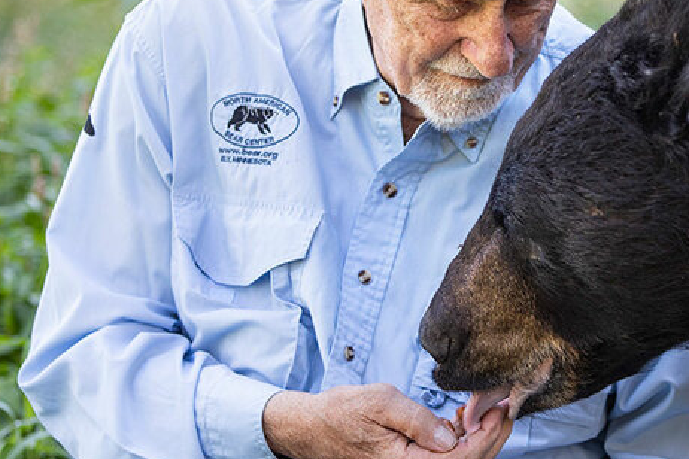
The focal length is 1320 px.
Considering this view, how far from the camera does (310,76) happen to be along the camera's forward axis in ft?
10.9

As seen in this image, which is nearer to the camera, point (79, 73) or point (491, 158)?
point (491, 158)

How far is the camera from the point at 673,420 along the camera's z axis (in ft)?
9.96

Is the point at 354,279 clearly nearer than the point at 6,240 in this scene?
Yes

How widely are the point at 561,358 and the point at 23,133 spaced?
3.52m

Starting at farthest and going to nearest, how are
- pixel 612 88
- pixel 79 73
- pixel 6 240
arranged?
pixel 79 73
pixel 6 240
pixel 612 88

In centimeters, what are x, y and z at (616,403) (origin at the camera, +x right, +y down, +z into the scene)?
(65, 41, 309)

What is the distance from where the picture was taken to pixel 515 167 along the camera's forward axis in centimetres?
288

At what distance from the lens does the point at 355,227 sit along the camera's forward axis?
309 cm

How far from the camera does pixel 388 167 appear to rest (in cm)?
313

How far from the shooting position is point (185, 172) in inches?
126

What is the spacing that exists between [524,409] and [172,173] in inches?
39.5

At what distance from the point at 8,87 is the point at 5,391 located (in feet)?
7.26

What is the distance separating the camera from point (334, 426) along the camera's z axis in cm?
275

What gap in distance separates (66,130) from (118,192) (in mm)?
2824

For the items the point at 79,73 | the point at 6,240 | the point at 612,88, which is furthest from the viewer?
the point at 79,73

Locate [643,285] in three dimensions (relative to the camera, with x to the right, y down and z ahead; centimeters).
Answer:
(64, 12, 278)

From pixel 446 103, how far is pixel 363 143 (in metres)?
0.28

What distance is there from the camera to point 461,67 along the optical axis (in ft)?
9.92

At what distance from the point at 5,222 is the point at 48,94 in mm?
1718

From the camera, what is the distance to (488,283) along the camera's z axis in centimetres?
289

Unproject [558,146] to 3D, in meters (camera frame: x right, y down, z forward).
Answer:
(0.46, -0.18, 2.80)

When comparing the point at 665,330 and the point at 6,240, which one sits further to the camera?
the point at 6,240
